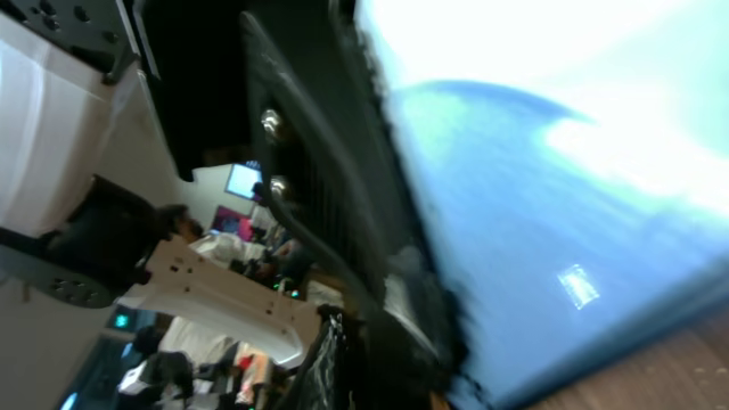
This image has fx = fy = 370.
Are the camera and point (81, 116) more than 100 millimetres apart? Yes
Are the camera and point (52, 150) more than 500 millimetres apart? No
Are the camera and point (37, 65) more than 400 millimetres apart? No
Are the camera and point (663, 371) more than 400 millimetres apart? No
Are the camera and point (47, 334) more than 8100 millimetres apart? No
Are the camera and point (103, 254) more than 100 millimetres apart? Yes
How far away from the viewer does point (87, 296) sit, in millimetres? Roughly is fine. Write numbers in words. Three hundred six millimetres
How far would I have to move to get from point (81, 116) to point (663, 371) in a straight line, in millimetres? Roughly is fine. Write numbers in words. Three hundred eighty-four millimetres
